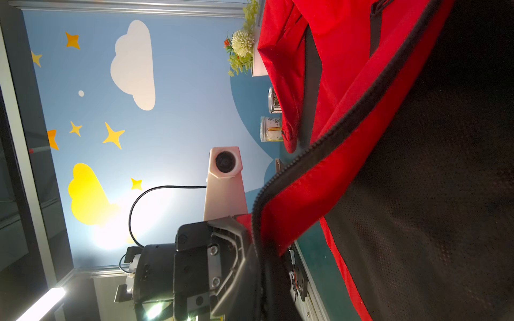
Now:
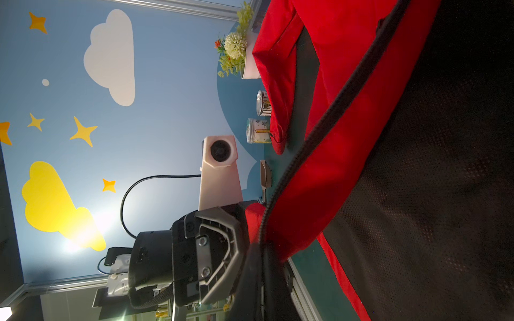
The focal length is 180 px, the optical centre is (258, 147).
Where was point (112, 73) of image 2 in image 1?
[135, 81]
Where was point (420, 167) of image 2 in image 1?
[435, 173]
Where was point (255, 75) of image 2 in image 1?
[264, 72]
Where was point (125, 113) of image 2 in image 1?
[147, 117]
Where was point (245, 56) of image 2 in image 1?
[253, 53]
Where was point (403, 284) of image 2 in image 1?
[416, 310]
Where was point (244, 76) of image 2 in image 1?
[254, 74]
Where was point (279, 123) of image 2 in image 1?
[289, 122]
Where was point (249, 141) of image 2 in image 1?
[262, 140]
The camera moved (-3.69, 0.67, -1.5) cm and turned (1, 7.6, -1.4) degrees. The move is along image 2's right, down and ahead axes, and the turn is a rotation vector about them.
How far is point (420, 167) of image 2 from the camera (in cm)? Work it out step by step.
In image 1: (435, 173)
Lens distortion: small
Without the rotation = (435, 173) rotated by (-1, -7.6, 1.4) degrees = (393, 177)
Shift in x = 393 - 420 = -27 px
Pixels from centre = 393 - 258 = 135 px
Depth = (focal length × move right - pixels from centre × move ahead) / shift = (180 × (-3.69) - 135 × (-1.5)) / (-27) = (-664.2 - (-202.5)) / (-27) = -461.7 / (-27) = 17.1 cm
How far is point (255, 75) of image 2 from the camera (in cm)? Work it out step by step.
In image 1: (264, 72)
Lens distortion: small
Without the rotation = (264, 72) rotated by (-1, -7.6, 1.4) degrees = (242, 75)
Shift in x = 242 - 255 = -13 px
Pixels from centre = 242 - 258 = -16 px
Depth = (focal length × move right - pixels from centre × move ahead) / shift = (180 × (-3.69) - (-16) × (-1.5)) / (-13) = (-664.2 - 24) / (-13) = -688.2 / (-13) = 52.9 cm
